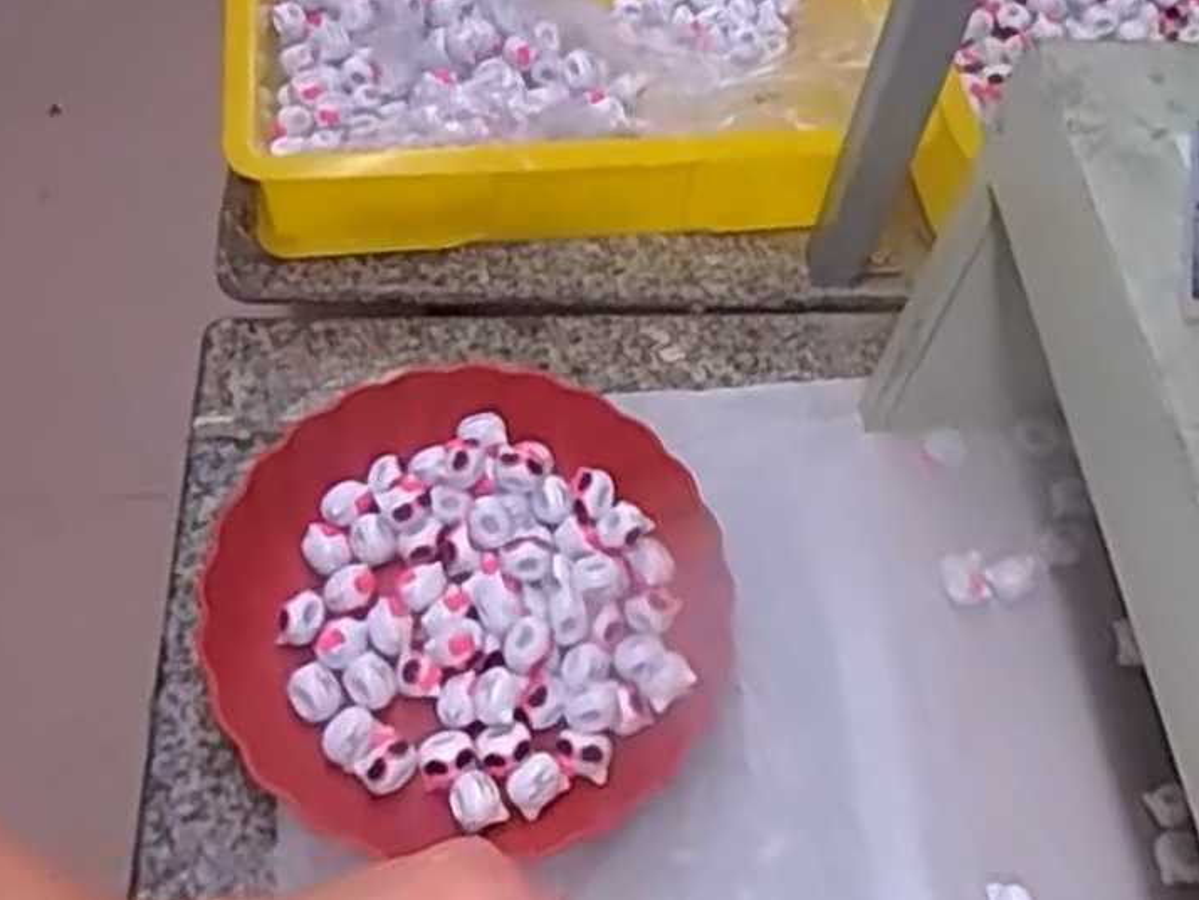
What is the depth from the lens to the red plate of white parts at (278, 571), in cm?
63.4
